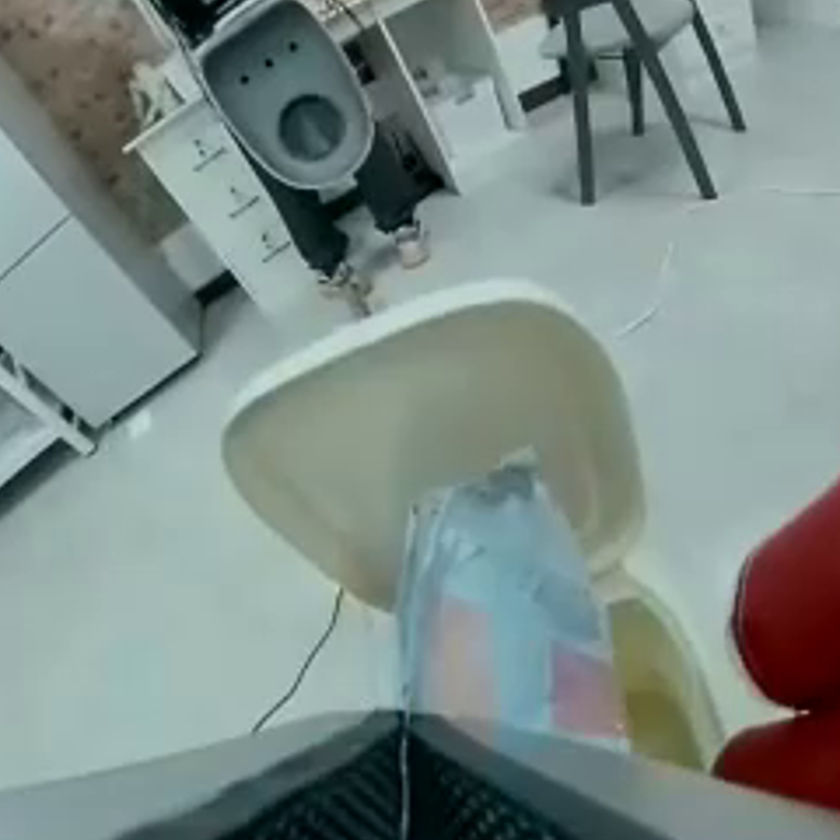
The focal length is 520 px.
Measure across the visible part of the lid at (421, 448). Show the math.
Actual size ~ 17.9 cm
Endpoints: (236, 482), (628, 411)
Size in the image = sqrt((628 - 236)**2 + (482 - 411)**2) = 398 px
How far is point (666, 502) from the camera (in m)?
0.75
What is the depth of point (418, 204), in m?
1.83
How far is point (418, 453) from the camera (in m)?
0.23
